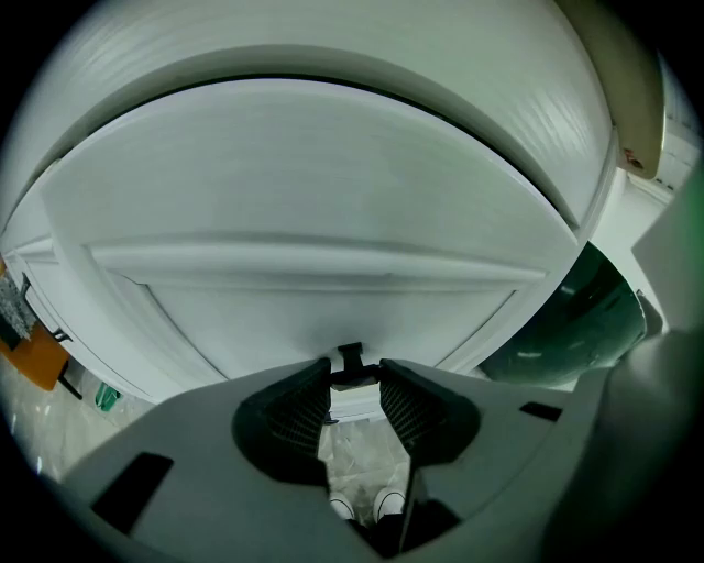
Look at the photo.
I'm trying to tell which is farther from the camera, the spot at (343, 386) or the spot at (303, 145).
The spot at (343, 386)

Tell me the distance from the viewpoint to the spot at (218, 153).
0.031 meters

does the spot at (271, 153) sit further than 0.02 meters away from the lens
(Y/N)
Y

